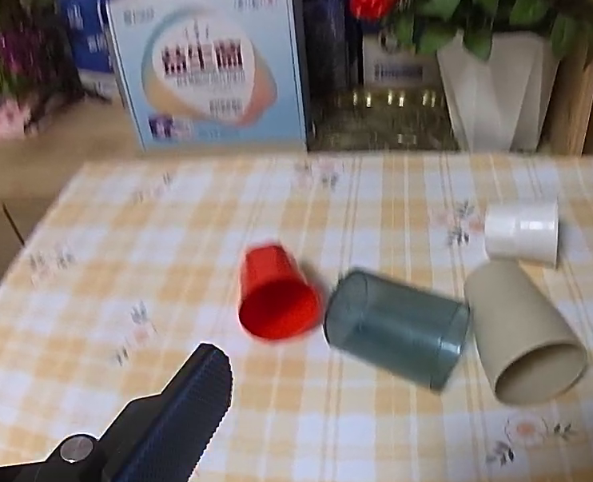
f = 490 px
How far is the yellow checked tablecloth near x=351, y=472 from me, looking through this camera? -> 31.1 centimeters.
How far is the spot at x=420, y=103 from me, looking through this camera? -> 74.3 centimeters.
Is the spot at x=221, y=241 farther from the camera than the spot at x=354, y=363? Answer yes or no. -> Yes.
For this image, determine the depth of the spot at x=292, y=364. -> 38.8 centimeters.
